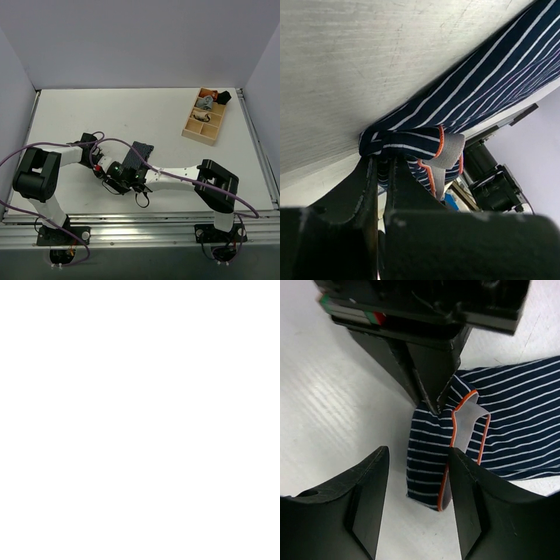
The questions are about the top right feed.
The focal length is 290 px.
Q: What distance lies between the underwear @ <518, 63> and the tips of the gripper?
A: 7.4 centimeters
